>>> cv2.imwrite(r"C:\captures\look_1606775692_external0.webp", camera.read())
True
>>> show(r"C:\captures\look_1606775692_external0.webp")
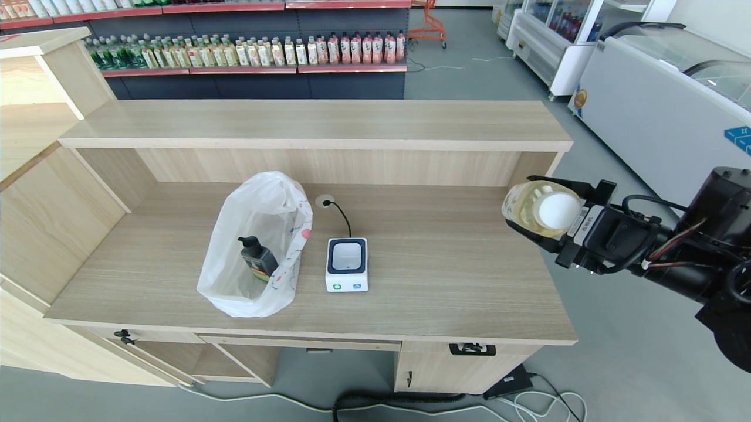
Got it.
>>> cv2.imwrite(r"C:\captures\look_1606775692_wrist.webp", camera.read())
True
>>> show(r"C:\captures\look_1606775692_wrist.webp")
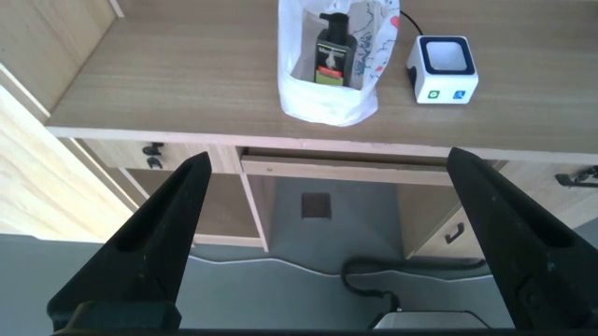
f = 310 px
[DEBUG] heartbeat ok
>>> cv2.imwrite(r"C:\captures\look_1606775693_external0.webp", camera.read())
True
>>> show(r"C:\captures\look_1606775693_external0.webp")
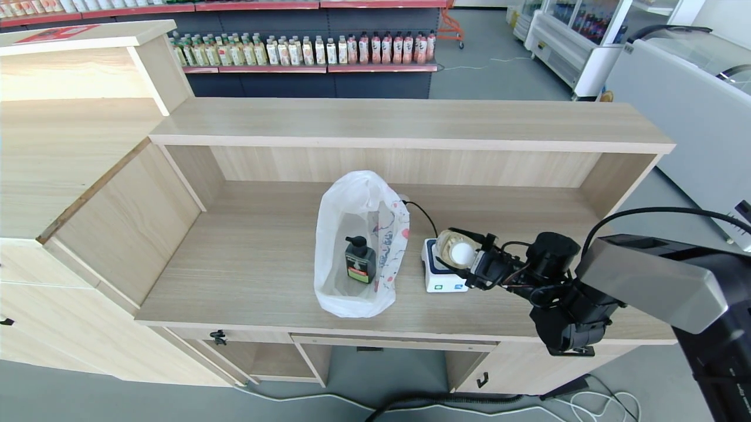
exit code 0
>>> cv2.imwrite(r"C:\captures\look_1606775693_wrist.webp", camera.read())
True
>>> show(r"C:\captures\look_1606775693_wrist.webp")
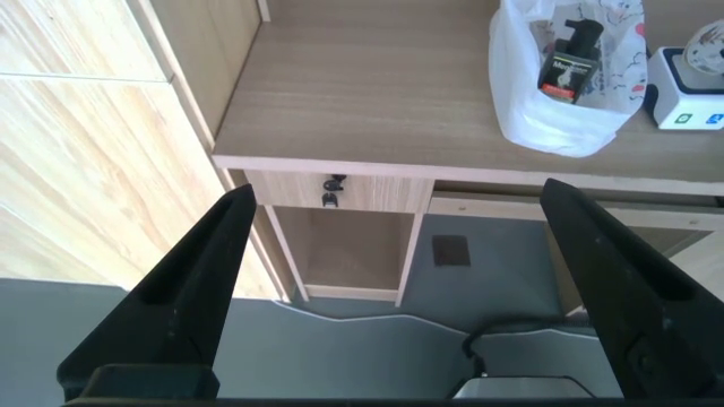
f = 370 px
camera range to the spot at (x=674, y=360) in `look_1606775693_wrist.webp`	7 cm
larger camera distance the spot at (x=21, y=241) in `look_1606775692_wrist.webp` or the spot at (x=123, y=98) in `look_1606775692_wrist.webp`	the spot at (x=21, y=241) in `look_1606775692_wrist.webp`
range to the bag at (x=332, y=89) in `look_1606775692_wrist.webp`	45 cm
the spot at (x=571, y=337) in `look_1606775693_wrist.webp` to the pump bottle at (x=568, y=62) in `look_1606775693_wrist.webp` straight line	90 cm
